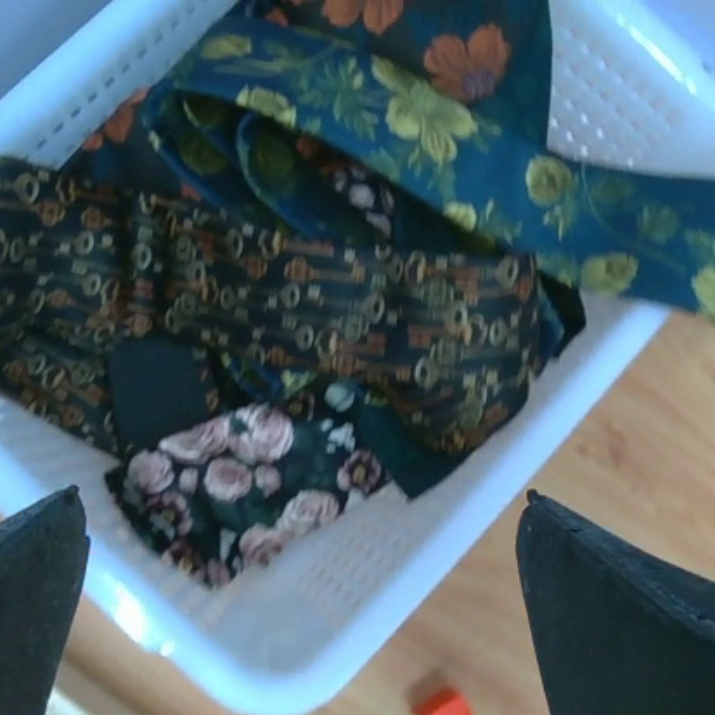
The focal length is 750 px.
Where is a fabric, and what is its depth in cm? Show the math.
Pixel: (250, 480)
Edges: (220, 417), (284, 545)
Apparent size = sqrt((284 - 220)^2 + (545 - 417)^2) = 143 px
Physical size ≈ 7.5 cm
Depth = focal length * physical size / apparent size = 750 * 7.5 / 143 = 39.3 cm
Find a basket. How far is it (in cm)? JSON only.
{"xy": [270, 639], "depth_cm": 31.7}
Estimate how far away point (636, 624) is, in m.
0.097
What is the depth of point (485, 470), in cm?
31.0
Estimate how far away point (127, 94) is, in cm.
34.5
